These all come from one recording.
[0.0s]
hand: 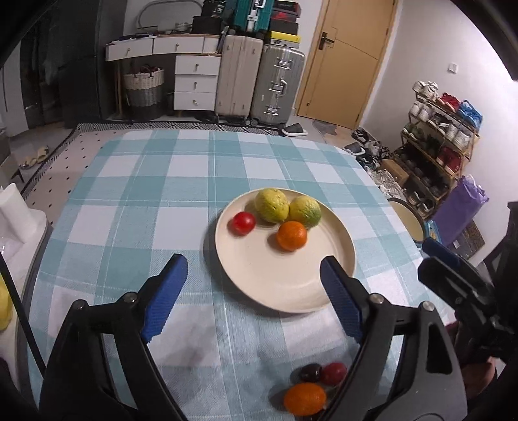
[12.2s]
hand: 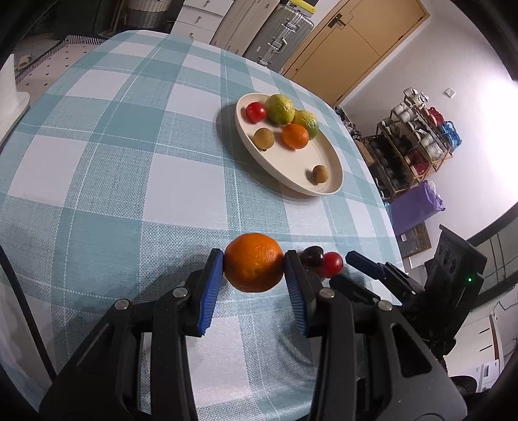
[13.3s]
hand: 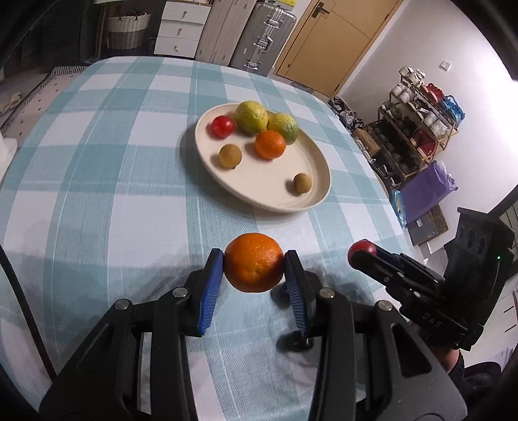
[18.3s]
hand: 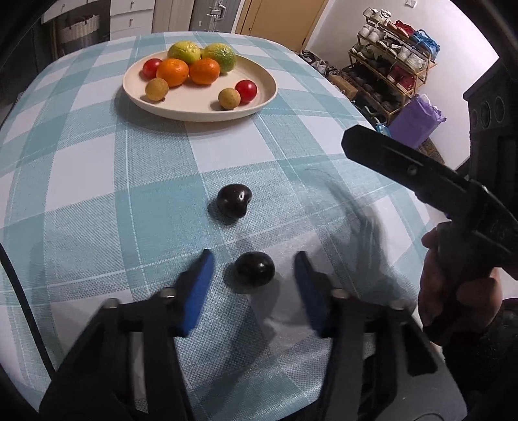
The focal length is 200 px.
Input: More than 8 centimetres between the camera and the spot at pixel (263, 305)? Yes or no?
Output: Yes.
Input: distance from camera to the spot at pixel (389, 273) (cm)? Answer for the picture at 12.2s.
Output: About 19.8 centimetres.
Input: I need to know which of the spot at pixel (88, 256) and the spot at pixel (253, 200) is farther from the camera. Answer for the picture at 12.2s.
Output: The spot at pixel (253, 200).
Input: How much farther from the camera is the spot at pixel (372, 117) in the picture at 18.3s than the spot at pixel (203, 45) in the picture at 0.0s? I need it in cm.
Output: 28.5 centimetres.
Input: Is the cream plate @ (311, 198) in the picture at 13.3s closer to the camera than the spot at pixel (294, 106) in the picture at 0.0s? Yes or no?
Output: Yes.
